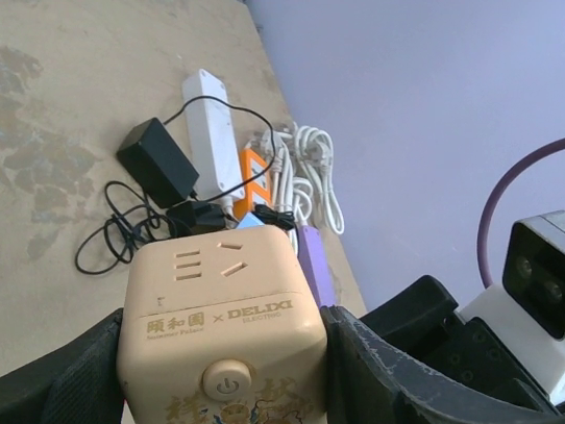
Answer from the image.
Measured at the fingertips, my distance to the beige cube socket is 3.4 cm.
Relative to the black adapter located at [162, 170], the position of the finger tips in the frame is lower.
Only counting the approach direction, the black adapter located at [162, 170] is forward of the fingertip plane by 23.4 cm.
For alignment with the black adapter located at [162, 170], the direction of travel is left.
